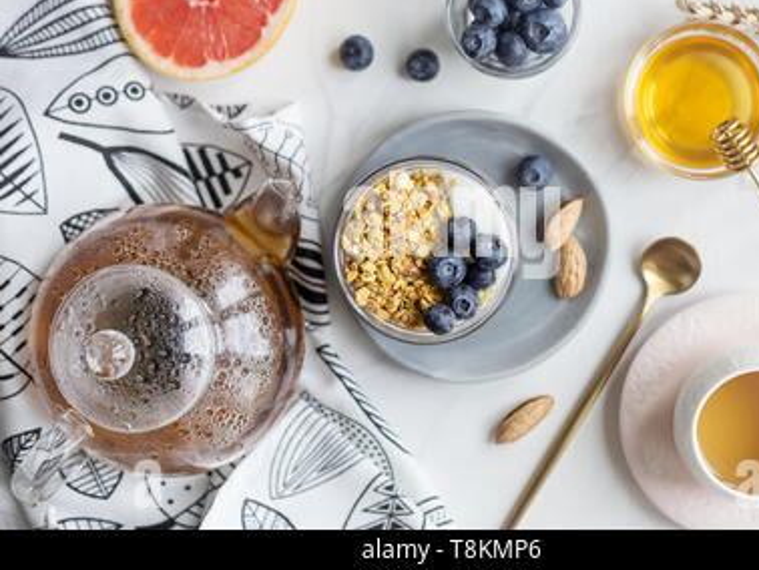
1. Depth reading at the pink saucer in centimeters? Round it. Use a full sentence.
The depth of the pink saucer is 68 centimeters.
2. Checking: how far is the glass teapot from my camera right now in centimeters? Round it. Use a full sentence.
The range from the camera to the glass teapot is 57 centimeters.
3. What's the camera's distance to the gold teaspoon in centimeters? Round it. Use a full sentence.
The gold teaspoon lies at roughly 68 centimeters from the camera.
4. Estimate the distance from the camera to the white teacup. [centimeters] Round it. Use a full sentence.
From where the picture was taken, the white teacup is about 67 centimeters away.
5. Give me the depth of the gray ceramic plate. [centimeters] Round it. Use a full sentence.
The gray ceramic plate has a depth from the camera of 67 centimeters.
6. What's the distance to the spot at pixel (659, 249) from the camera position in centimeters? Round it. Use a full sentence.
The scene depth at the spot at pixel (659, 249) is 68 centimeters.
